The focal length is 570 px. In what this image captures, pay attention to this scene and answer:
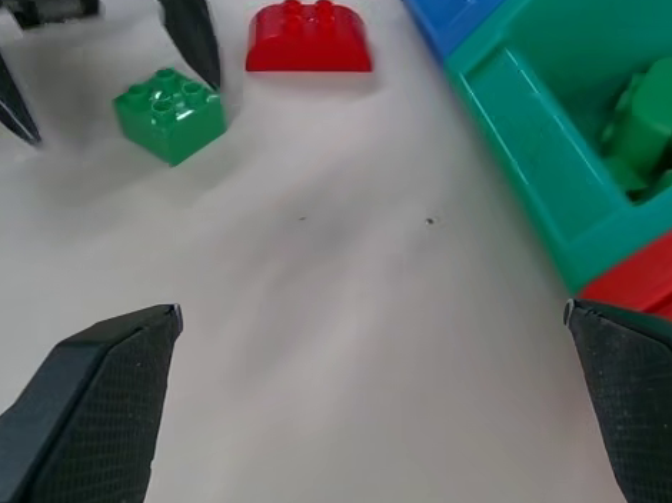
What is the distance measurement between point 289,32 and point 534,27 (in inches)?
4.54

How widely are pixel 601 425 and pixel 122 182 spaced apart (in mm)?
219

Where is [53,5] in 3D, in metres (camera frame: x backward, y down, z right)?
(-0.256, -0.110, -0.126)

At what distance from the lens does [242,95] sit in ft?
0.955

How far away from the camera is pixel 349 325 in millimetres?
204

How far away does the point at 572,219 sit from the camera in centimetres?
18.4

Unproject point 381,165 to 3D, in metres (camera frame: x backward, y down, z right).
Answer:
(-0.259, -0.039, 0.021)

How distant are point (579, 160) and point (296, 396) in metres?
0.123

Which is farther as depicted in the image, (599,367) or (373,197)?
(373,197)

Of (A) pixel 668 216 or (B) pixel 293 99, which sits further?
(B) pixel 293 99

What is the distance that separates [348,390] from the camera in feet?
0.615

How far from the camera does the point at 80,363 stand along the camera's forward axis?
7.2 centimetres

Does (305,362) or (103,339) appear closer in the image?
(103,339)

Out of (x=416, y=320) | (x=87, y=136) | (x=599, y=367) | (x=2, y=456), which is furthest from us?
(x=87, y=136)

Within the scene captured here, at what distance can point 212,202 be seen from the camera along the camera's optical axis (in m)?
0.243

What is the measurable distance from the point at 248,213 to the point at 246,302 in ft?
0.149

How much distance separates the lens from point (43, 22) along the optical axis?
0.855 ft

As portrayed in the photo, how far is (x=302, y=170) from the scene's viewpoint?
0.256m

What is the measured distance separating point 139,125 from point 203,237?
0.183 ft

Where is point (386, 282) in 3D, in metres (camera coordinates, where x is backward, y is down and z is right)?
(-0.216, 0.012, 0.019)

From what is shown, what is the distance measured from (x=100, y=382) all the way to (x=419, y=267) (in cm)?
16.3

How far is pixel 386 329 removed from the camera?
20.3 centimetres

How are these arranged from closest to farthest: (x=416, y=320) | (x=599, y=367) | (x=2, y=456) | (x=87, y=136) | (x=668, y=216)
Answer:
(x=2, y=456) → (x=599, y=367) → (x=668, y=216) → (x=416, y=320) → (x=87, y=136)
